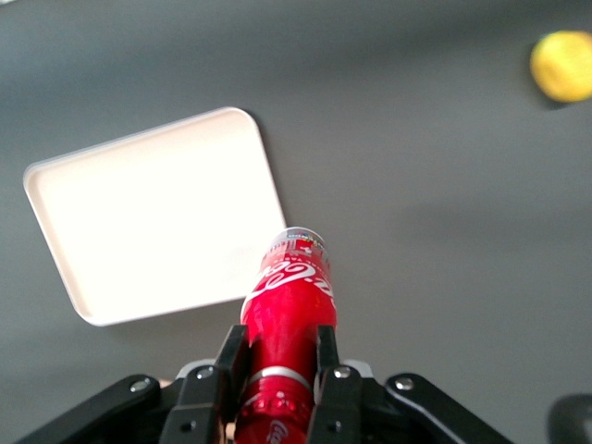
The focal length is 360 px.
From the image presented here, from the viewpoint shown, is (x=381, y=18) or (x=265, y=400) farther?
(x=381, y=18)

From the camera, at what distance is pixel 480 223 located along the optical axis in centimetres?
46.8

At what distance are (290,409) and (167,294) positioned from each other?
1.567 feet

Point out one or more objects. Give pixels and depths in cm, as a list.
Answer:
- coke bottle [287, 314]: 14.9 cm

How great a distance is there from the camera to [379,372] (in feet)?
1.770

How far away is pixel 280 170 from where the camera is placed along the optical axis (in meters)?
0.480

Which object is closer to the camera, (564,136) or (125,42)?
(564,136)

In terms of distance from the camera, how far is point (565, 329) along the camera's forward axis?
1.617ft

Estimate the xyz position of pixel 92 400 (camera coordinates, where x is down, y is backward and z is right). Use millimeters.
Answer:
(50, -98, -58)

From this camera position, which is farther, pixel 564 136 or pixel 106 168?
pixel 106 168

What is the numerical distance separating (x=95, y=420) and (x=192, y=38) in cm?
47.0

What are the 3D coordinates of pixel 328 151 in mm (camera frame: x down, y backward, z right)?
(-93, -467, 37)

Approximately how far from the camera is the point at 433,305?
1.650 feet

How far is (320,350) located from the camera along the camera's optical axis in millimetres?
125

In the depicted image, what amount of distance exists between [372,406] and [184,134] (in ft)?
1.495

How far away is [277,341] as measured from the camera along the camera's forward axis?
136 millimetres

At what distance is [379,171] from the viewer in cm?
46.6

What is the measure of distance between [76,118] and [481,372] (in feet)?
2.253
